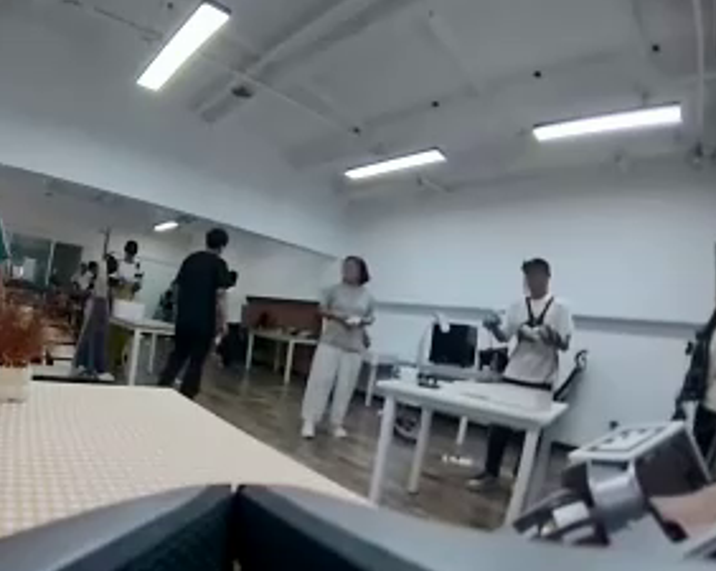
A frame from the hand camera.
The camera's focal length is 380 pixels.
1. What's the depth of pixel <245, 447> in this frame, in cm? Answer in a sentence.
The camera is separated from pixel <245, 447> by 70.9 cm.
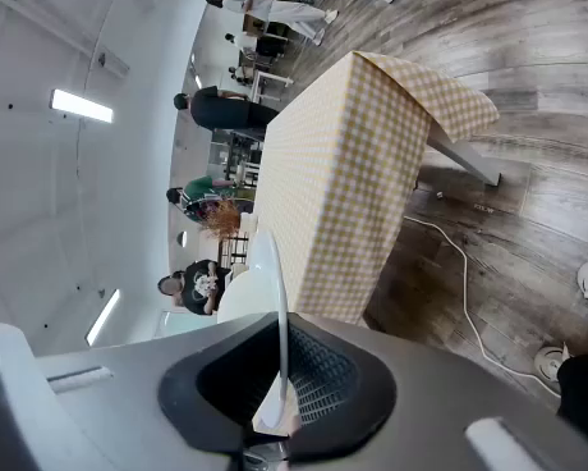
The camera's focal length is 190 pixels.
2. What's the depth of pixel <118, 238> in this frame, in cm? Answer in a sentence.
The camera is separated from pixel <118, 238> by 308.9 cm.
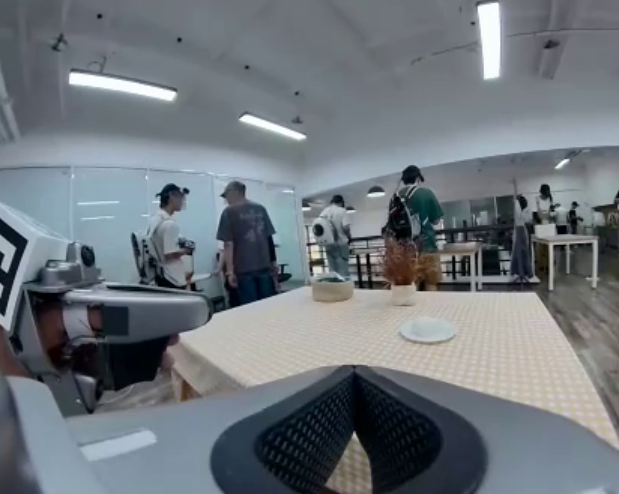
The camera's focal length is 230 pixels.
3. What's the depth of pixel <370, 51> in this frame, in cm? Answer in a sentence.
The camera is separated from pixel <370, 51> by 249.2 cm.
